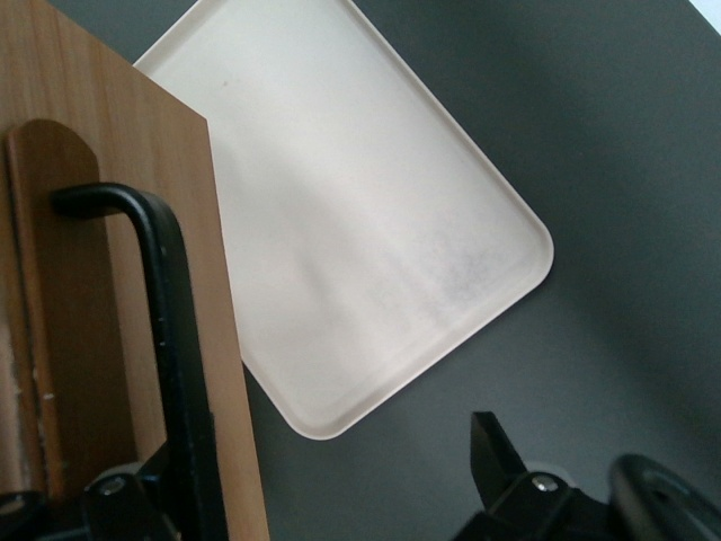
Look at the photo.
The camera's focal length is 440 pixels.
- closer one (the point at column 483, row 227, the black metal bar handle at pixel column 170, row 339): The black metal bar handle at pixel column 170, row 339
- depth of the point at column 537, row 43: 34.5 centimeters
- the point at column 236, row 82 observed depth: 39.1 centimeters
